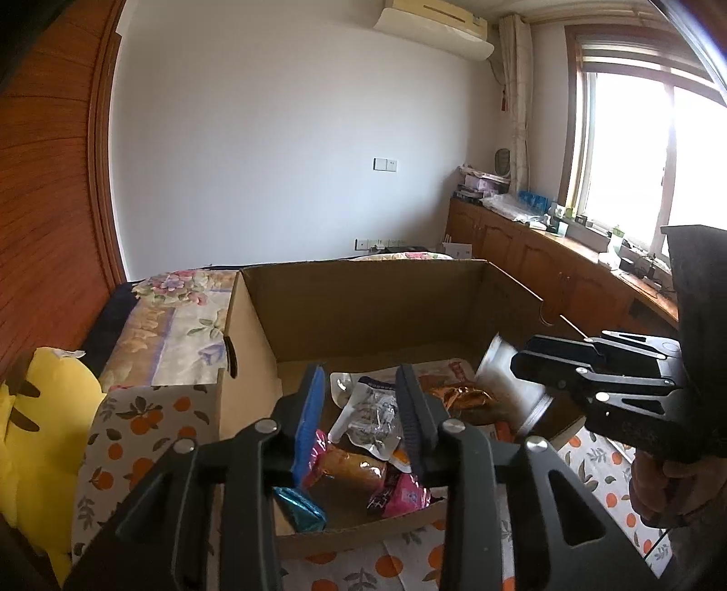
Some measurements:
Locate an orange foil pack and estimate the distance from the camera (centimetres). column 459, row 395, 24 cm
need distance pixel column 264, row 88 to pixel column 396, row 192
In centimetres, please. Roughly is fine. Just the number. 118
